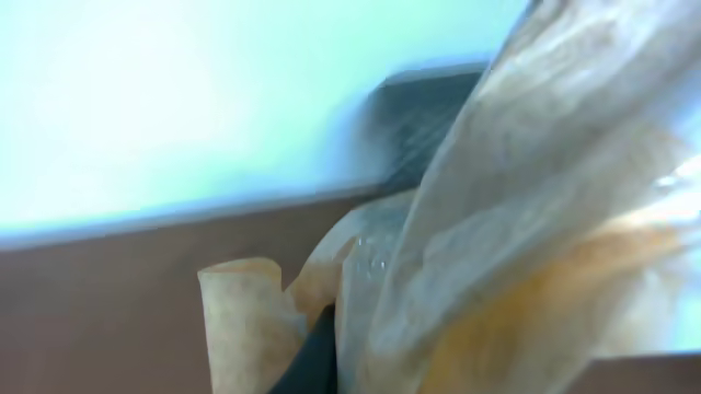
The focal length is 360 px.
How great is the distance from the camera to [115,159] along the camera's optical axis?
0.463 m

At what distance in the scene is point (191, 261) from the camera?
0.515 m

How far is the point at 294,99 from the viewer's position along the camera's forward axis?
0.470 meters

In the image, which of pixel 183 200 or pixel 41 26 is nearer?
pixel 41 26

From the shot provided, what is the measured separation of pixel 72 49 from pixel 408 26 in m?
0.367

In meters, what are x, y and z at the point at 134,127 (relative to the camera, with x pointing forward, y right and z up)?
(0.438, -0.271, 0.087)

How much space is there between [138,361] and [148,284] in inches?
4.09

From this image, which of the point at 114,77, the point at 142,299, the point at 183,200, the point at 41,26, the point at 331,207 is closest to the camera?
the point at 41,26

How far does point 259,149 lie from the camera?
0.516 metres

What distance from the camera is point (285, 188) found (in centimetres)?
59.1

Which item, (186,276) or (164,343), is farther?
(186,276)

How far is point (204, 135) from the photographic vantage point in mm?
472

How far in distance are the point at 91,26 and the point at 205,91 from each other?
0.396ft

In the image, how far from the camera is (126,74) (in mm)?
390

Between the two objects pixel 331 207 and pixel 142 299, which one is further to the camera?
pixel 331 207

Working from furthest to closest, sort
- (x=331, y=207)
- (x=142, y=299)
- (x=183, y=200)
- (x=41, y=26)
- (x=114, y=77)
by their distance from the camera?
1. (x=331, y=207)
2. (x=183, y=200)
3. (x=142, y=299)
4. (x=114, y=77)
5. (x=41, y=26)

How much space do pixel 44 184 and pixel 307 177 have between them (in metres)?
0.353

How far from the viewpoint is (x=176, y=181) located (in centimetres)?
51.7

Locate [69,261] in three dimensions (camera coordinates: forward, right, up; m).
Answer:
(0.496, -0.399, -0.089)

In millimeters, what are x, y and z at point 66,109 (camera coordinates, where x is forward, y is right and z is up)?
(400, -326, 100)

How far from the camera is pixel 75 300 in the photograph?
46.1 centimetres

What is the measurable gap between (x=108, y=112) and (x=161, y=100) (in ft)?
0.202

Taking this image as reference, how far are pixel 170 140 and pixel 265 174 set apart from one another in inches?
5.61
